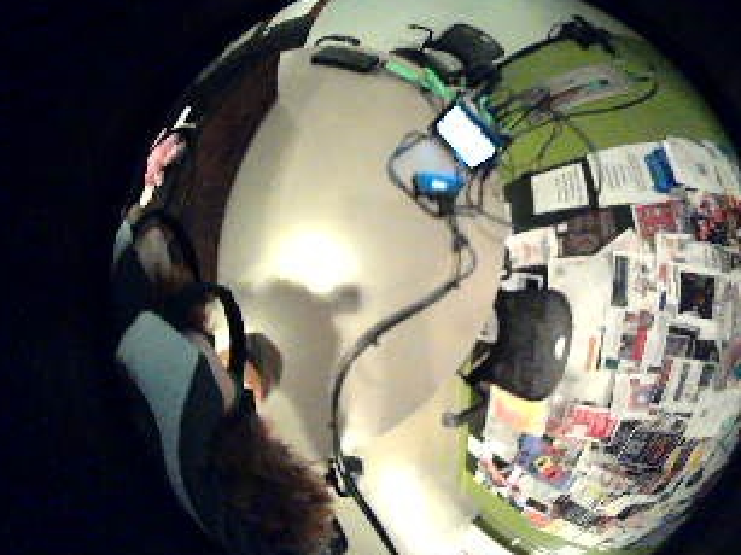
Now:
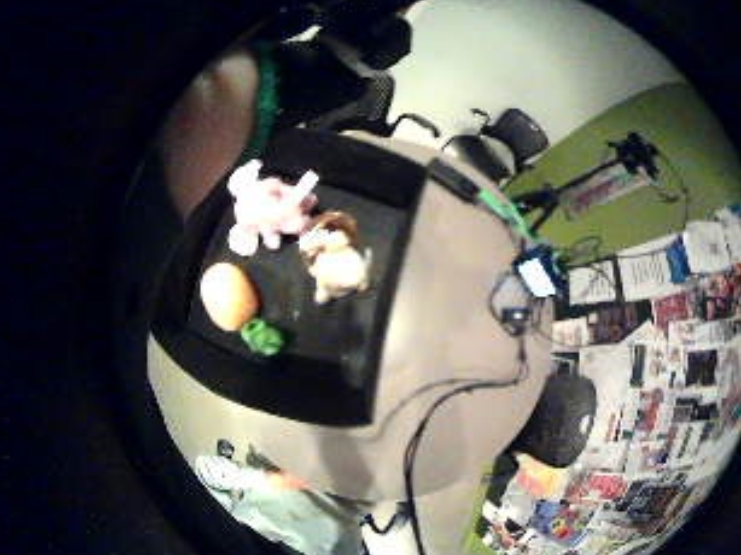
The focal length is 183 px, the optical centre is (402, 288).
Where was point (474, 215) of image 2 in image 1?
[377, 82]
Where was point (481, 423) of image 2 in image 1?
[405, 336]
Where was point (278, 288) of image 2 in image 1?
out of view
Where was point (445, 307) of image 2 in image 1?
[321, 169]
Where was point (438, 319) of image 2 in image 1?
[309, 184]
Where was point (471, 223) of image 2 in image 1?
[372, 88]
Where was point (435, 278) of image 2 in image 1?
[308, 139]
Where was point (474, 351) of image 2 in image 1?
[373, 225]
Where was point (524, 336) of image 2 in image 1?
[457, 217]
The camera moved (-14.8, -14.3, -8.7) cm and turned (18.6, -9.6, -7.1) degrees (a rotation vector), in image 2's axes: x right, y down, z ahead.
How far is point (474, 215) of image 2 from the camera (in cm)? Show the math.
Match in image 1: (377, 82)
Lens distortion: too large to triangulate
Estimated depth ≈ 45.3 cm
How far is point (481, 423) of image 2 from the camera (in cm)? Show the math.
Match in image 1: (405, 336)
Lens distortion: too large to triangulate
Estimated depth ≈ 34.0 cm
